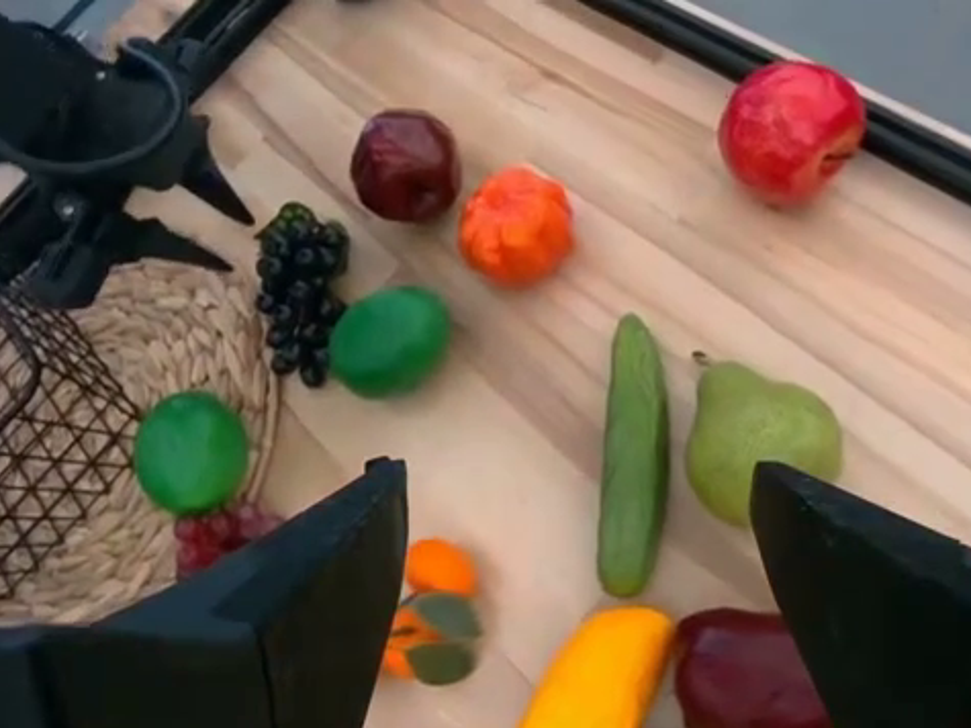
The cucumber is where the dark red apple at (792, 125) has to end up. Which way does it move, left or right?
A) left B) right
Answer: A
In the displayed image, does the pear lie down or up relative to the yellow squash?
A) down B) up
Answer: B
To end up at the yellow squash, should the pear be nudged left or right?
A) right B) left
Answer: B
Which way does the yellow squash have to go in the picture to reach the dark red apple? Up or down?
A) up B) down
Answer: A
